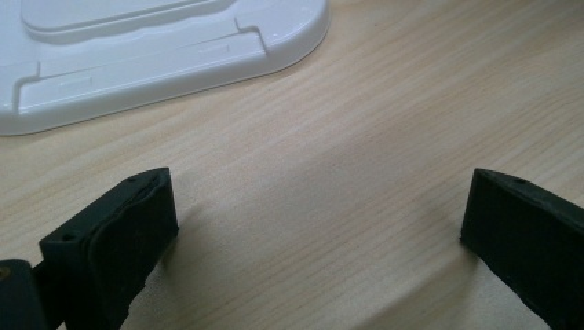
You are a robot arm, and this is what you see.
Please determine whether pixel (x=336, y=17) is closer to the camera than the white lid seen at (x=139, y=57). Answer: no
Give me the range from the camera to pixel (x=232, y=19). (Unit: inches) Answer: 5.1 inches
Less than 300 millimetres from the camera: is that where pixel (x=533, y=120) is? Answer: yes
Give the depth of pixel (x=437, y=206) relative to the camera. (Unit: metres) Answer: 0.103 metres
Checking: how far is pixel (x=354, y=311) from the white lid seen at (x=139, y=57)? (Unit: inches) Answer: 4.9 inches
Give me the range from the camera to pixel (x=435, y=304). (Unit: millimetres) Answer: 90 millimetres
